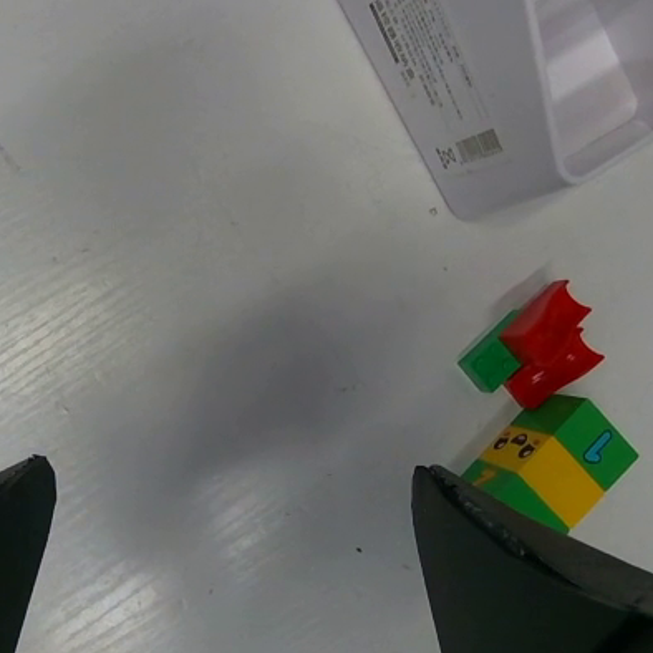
<question>If the camera image were mistakenly flipped horizontally, would the red brick seen at <551, 338> appear to the right or left of the gripper?</question>
<answer>Left.</answer>
<question>Would a leftward sideways sweep of the gripper, in the camera's view, be the direction that could clip the red brick seen at <551, 338>?</question>
<answer>No.</answer>
